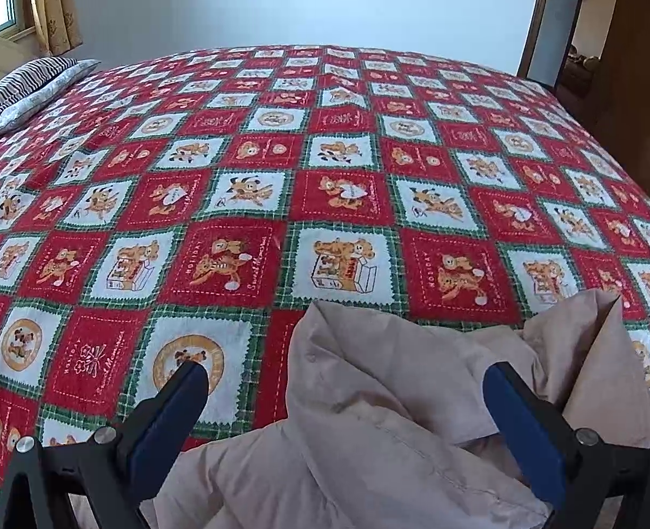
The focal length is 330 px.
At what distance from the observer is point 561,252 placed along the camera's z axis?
0.964 ft

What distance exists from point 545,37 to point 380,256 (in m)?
4.140

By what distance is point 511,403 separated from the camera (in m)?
0.082

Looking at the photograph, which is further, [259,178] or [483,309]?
[259,178]

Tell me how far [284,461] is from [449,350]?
98mm

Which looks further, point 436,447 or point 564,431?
point 436,447

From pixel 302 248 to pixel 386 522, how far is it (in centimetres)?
21.6

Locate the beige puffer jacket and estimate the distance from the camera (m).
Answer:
(368, 464), 0.110 m

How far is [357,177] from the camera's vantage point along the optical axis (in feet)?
1.171

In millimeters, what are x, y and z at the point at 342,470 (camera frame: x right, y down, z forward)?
(6, 82, 114)

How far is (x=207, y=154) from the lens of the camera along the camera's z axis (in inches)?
15.72

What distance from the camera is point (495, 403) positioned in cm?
9.2

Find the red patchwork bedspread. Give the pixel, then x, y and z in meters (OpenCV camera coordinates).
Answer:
(287, 177), at (-0.042, -0.095, 0.355)

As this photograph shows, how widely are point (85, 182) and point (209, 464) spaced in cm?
41.3

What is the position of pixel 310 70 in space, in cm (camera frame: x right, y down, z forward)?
(-3.7, -43.6, 66.2)

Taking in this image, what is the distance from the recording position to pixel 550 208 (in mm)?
348

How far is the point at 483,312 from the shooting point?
0.801 ft

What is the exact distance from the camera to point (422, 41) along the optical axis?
1.517 m

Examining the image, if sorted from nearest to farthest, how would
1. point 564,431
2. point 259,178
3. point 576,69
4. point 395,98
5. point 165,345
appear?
point 564,431 → point 165,345 → point 259,178 → point 395,98 → point 576,69
